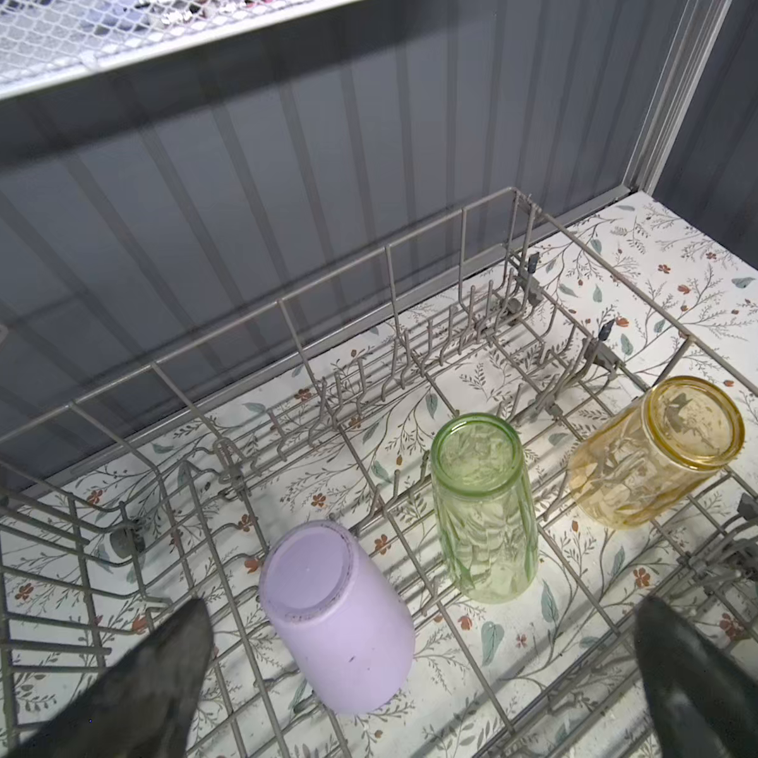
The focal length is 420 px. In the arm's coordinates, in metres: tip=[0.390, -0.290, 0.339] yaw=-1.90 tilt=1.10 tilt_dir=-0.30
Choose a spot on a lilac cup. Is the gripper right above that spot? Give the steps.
Lilac cup: pixel (339, 623)
Where the gripper would land: (442, 683)
Offset right in the image ≈ -0.055 m
Offset up in the image ≈ 0.020 m
Image right, in the arm's axes = (cos(yaw), sin(yaw)) = (cos(-1.90), sin(-1.90)) = (-0.323, -0.946)
Image up, in the arm's axes = (-sin(yaw), cos(yaw)) = (0.946, -0.323)
Move = offset right * image right + offset up * image up = -0.055 * (-0.323, -0.946) + 0.020 * (0.946, -0.323) = (0.037, 0.046) m
Target = tip + move = (0.390, -0.290) + (0.037, 0.046) = (0.427, -0.244) m
Distance to move = sqrt(0.037^2 + 0.046^2) = 0.059 m
Lined up (within 0.02 m)? 0.059 >= 0.02, so no
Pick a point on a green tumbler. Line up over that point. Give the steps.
Green tumbler: pixel (485, 511)
Where the gripper would land: (442, 683)
Offset right in the image ≈ 0.032 m
Offset up in the image ≈ 0.076 m
Image right, in the arm's axes = (cos(yaw), sin(yaw)) = (cos(-1.90), sin(-1.90)) = (-0.323, -0.946)
Image up, in the arm's axes = (-sin(yaw), cos(yaw)) = (0.946, -0.323)
Move = offset right * image right + offset up * image up = 0.032 * (-0.323, -0.946) + 0.076 * (0.946, -0.323) = (0.062, -0.055) m
Target = tip + move = (0.390, -0.290) + (0.062, -0.055) = (0.452, -0.345) m
Distance to move = sqrt(0.062^2 + (-0.055)^2) = 0.083 m
Lined up before moving (within 0.02 m)? 0.083 >= 0.02, so no
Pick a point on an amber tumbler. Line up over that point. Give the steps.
Amber tumbler: pixel (648, 460)
Where the gripper would land: (442, 683)
Offset right in the image ≈ 0.143 m
Offset up in the image ≈ 0.108 m
Image right, in the arm's axes = (cos(yaw), sin(yaw)) = (cos(-1.90), sin(-1.90)) = (-0.323, -0.946)
Image up, in the arm's axes = (-sin(yaw), cos(yaw)) = (0.946, -0.323)
Move = offset right * image right + offset up * image up = 0.143 * (-0.323, -0.946) + 0.108 * (0.946, -0.323) = (0.056, -0.170) m
Target = tip + move = (0.390, -0.290) + (0.056, -0.170) = (0.446, -0.460) m
Distance to move = sqrt(0.056^2 + (-0.170)^2) = 0.179 m
Lined up before moving (within 0.02 m)? 0.179 >= 0.02, so no
